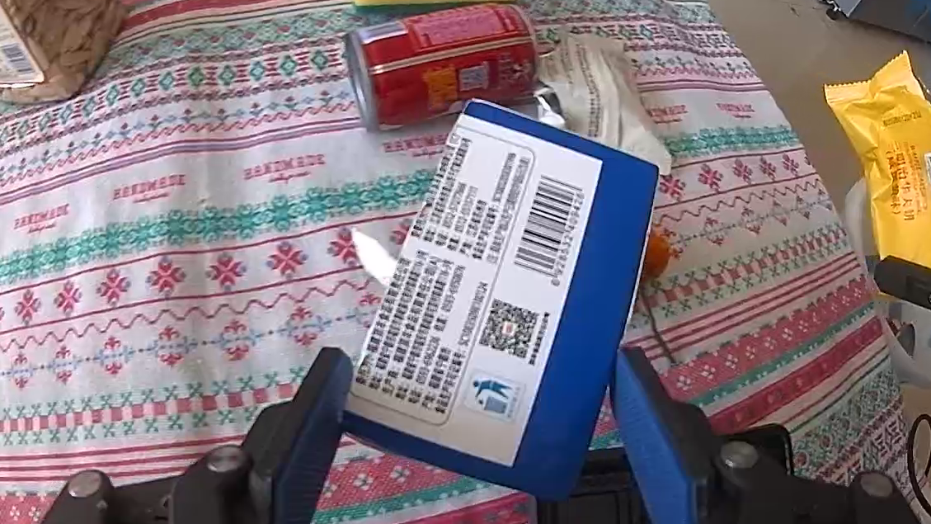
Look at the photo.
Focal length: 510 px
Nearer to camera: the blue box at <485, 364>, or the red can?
the blue box
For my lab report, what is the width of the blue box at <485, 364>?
0.055 meters
